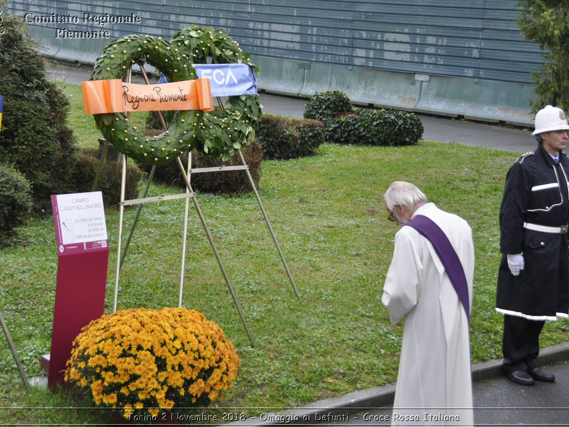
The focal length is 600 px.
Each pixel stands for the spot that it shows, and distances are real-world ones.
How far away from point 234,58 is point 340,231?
3.62m

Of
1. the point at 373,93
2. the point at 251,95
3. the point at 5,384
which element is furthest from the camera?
the point at 373,93

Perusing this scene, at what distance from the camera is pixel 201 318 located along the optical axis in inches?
177

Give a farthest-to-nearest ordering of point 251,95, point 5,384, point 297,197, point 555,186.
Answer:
point 297,197 → point 251,95 → point 555,186 → point 5,384

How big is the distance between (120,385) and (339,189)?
26.1ft

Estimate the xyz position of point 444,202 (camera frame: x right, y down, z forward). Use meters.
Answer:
(2.87, -0.20, 10.69)

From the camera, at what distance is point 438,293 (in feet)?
12.0

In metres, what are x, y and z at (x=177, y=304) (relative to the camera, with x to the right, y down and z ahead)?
(-1.12, 0.95, 6.29)

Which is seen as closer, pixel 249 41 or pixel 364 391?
pixel 364 391

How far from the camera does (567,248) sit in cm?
547

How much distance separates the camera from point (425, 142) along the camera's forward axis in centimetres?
1573

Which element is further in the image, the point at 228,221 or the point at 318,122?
the point at 318,122

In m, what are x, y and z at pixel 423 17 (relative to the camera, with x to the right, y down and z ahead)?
(4.79, -6.77, 20.62)

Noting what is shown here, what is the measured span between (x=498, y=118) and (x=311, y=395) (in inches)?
655

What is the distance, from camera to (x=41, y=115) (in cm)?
819

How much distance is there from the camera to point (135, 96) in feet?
15.7

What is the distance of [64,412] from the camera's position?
4109 mm

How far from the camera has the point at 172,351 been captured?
3963 millimetres

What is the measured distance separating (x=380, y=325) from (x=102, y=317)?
2.92 m

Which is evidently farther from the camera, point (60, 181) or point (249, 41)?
point (249, 41)

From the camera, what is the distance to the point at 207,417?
434 centimetres

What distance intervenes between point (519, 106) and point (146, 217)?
14.2 metres

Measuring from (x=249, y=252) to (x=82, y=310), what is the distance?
143 inches
